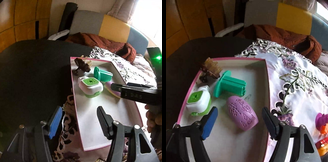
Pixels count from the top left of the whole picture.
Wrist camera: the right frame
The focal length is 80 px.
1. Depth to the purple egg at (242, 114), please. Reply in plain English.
The purple egg at (242, 114) lies at roughly 11.6 centimeters from the camera.
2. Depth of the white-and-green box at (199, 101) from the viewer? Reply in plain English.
The depth at the white-and-green box at (199, 101) is 11.2 centimeters.
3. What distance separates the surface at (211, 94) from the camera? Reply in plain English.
The surface at (211, 94) appears at a camera distance of 17.2 centimeters.
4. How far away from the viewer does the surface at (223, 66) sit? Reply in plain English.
From where the picture was taken, the surface at (223, 66) is about 22.6 centimeters away.
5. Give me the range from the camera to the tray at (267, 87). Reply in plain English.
The depth of the tray at (267, 87) is 15.5 centimeters.
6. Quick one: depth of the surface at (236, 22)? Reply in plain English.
The depth at the surface at (236, 22) is 79.2 centimeters.
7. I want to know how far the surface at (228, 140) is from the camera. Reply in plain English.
In camera coordinates, the surface at (228, 140) has a depth of 11.1 centimeters.
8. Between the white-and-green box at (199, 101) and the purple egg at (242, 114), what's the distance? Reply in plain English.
The distance separating the white-and-green box at (199, 101) and the purple egg at (242, 114) is roughly 7.8 centimeters.
